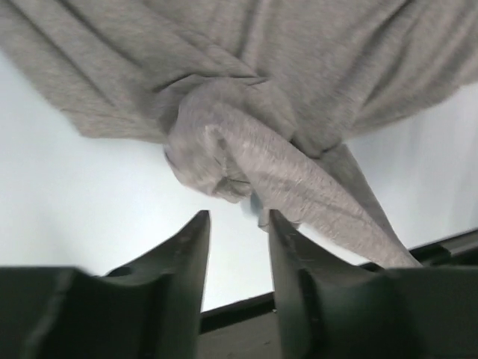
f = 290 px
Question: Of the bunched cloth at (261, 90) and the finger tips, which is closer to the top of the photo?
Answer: the bunched cloth at (261, 90)

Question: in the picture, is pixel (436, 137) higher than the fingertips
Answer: yes

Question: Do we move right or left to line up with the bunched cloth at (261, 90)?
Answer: right

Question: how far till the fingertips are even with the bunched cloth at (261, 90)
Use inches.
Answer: 6.0 inches

